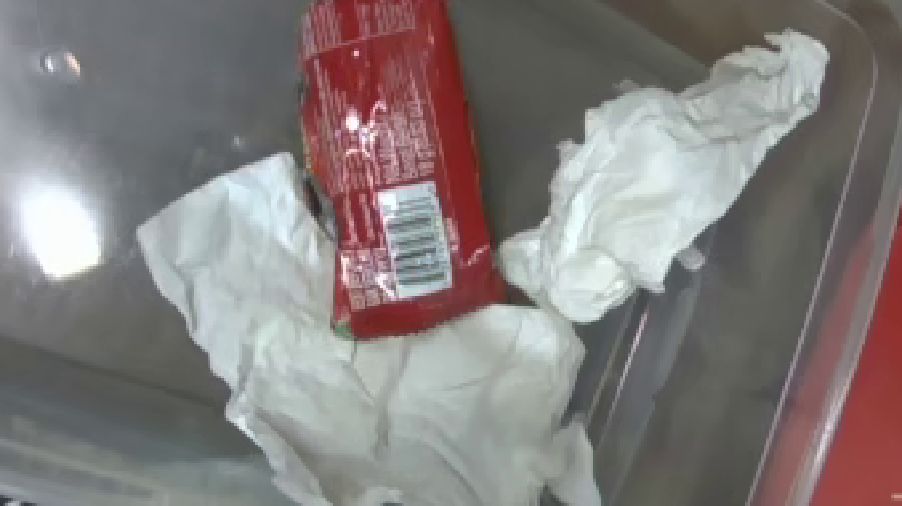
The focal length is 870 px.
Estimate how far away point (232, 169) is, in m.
0.267
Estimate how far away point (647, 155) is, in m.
0.281
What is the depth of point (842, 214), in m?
0.243
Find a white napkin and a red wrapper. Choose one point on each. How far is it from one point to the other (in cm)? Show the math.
White napkin: at (408, 419), depth ≈ 26.0 cm
Red wrapper: at (384, 113), depth ≈ 24.9 cm
Gap across the image ≈ 9.0 cm
Depth gap = 26.0 − 24.9 = 1.1 cm
Total distance = √(gap across the image² + depth gap²) = √(9.0² + 1.1²) = 9.1 cm
